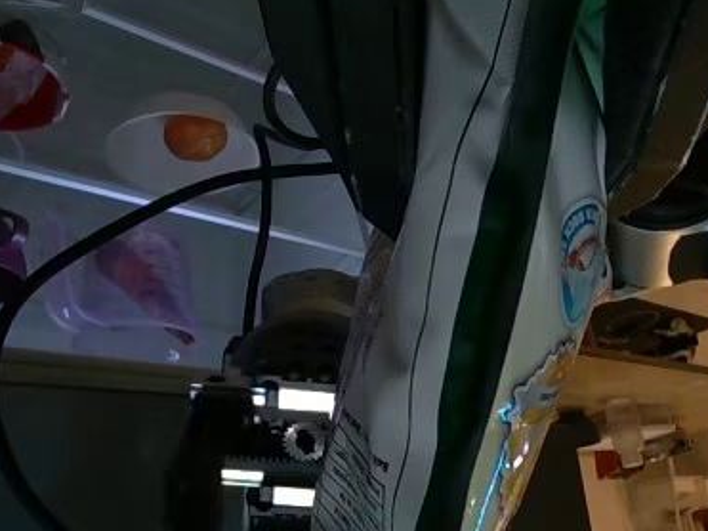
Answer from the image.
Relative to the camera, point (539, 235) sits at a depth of 6.8 centimeters.
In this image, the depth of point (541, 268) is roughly 6.9 centimeters.
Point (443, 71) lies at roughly 7.1 centimeters from the camera.
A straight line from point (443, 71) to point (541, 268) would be 2.0 centimeters long.
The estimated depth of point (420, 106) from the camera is 7.3 centimeters.
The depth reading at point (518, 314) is 6.9 centimeters.
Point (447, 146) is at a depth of 7.1 centimeters.
